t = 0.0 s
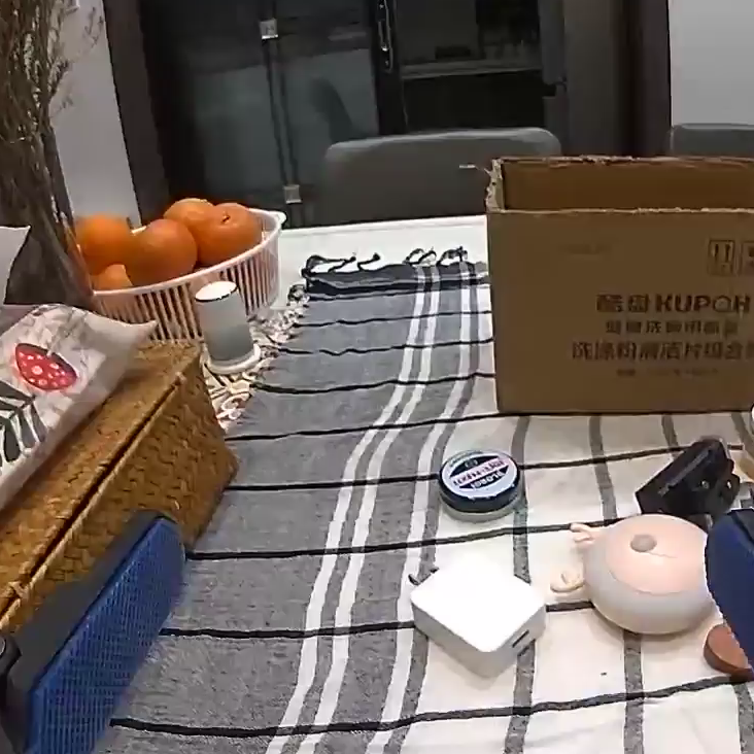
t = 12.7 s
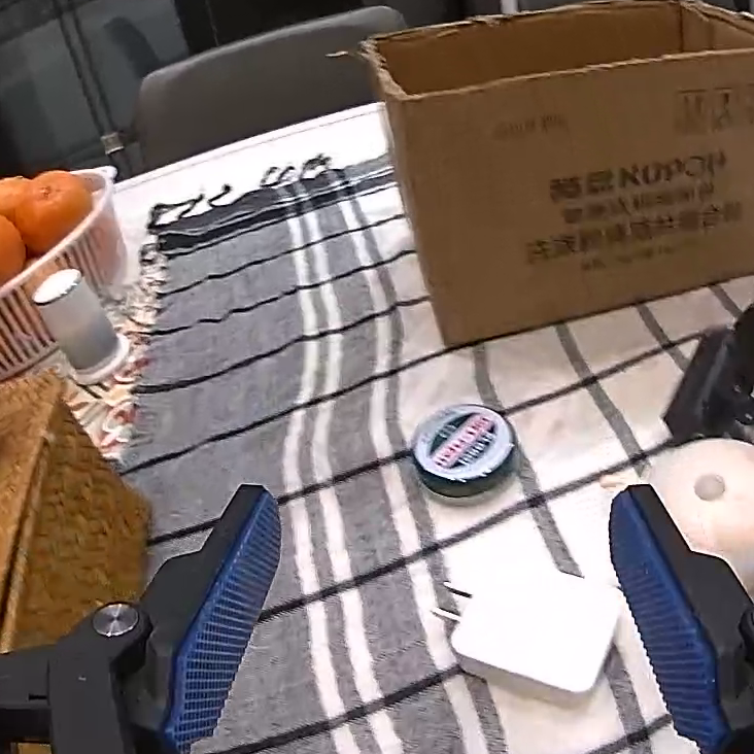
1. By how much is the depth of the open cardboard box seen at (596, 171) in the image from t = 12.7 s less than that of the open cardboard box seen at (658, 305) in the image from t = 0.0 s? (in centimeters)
8.3 cm.
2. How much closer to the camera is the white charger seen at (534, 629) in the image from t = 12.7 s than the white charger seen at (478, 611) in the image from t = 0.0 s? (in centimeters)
6.6 cm.
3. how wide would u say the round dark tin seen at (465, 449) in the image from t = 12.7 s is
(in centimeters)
Approx. 4.8 cm.
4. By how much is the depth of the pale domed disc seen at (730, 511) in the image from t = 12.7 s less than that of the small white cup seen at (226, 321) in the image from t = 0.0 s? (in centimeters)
30.5 cm.
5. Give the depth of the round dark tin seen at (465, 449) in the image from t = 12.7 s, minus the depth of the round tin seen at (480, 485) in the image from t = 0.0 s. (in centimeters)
-7.5 cm.
